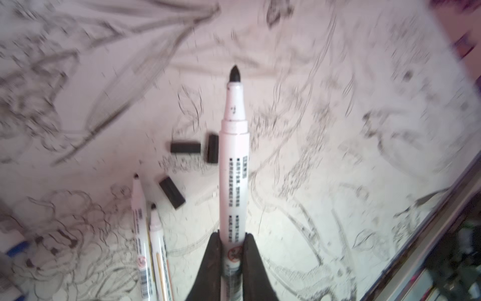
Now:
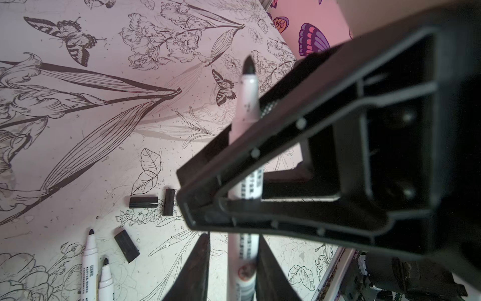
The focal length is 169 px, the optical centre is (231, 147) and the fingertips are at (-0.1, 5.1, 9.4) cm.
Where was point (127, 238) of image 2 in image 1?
[172, 186]
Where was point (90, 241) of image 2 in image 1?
[136, 185]
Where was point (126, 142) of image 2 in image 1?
[161, 79]
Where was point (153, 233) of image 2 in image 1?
[198, 182]
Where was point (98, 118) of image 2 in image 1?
[128, 52]
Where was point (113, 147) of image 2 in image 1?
[148, 85]
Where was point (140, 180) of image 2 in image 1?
[180, 123]
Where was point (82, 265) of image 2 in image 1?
[132, 208]
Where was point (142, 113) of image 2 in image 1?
[175, 42]
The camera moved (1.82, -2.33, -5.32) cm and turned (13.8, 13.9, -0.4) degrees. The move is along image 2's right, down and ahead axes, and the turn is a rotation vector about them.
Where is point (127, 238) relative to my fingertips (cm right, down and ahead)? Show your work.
Match in image 1: (172, 186)
Lens distortion: small
With the camera's turn undone = (172, 186) rotated by (-13.8, -13.9, 0.4) degrees = (111, 241)
Disparity in x = 111 - 127 = -16 px
Pixels from centre = 111 - 231 = -120 px
Depth = (focal length * move right - pixels from centre * move ahead) / disparity = (169 * 1.82 - (-120) * (-5.32)) / (-16) = (307.58 - 638.4) / (-16) = -330.82 / (-16) = 20.7 cm
Right of the camera ≈ -12.7 cm
Down from the camera ≈ 10.6 cm
Offset = (right, down, depth) - fingertips = (-12.7, 10.6, 20.7) - (-0.1, 5.1, 9.4) = (-12.6, 5.5, 11.3) cm
Between the fingers? no
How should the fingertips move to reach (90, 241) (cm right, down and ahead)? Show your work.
Match in image 1: (136, 185)
Lens distortion: small
With the camera's turn undone = (136, 185) rotated by (-13.8, -13.9, 0.4) degrees = (57, 244)
Disparity in x = 57 - 90 = -33 px
Pixels from centre = 57 - 231 = -174 px
Depth = (focal length * move right - pixels from centre * move ahead) / disparity = (169 * 1.82 - (-174) * (-5.32)) / (-33) = (307.58 - 925.68) / (-33) = -618.1 / (-33) = 18.7 cm
Right of the camera ≈ -15.5 cm
Down from the camera ≈ 9.8 cm
Offset = (right, down, depth) - fingertips = (-15.5, 9.8, 18.7) - (-0.1, 5.1, 9.4) = (-15.4, 4.7, 9.3) cm
Between the fingers? no
